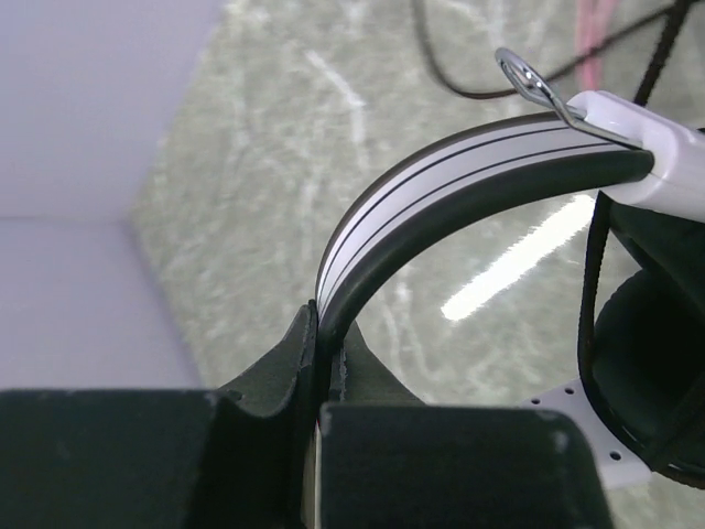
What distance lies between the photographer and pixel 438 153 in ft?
0.364

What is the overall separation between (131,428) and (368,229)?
0.082 metres

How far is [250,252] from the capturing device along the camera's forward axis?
1.846ft

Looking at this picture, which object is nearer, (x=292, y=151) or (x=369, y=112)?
(x=369, y=112)

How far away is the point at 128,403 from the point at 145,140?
2.422 ft

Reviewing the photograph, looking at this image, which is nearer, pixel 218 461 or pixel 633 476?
pixel 218 461

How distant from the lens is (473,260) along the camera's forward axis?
14.69 inches

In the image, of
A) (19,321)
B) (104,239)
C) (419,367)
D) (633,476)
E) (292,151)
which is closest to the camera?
(633,476)

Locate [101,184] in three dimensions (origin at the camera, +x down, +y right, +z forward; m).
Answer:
(-0.135, -0.407, 0.699)

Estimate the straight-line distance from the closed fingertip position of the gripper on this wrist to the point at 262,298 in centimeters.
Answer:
42.2

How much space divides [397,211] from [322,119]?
39.2 cm

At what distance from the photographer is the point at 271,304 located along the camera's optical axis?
0.546m

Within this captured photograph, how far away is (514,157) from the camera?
0.101 m

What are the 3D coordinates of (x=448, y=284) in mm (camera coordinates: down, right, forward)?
(16, 88, 390)

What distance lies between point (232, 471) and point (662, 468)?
0.188 m

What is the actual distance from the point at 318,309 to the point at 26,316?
63.9 centimetres

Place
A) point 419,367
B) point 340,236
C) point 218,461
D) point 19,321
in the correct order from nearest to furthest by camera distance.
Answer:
point 218,461 → point 340,236 → point 419,367 → point 19,321

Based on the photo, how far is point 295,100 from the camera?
488mm

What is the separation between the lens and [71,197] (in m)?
0.689

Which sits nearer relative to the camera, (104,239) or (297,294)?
(297,294)

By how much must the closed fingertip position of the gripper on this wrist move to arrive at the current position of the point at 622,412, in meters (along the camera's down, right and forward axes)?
(0.040, 0.114, 0.020)

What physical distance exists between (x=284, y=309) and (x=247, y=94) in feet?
0.897

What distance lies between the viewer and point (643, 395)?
0.542ft

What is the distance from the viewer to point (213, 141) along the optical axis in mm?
594

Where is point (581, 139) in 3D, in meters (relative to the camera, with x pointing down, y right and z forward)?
(-0.030, 0.054, 0.100)

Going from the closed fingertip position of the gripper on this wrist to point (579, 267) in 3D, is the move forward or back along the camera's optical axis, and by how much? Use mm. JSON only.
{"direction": "forward", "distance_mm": 171}

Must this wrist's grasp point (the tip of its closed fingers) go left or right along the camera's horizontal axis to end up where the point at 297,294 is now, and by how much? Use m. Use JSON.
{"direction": "left", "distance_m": 0.057}
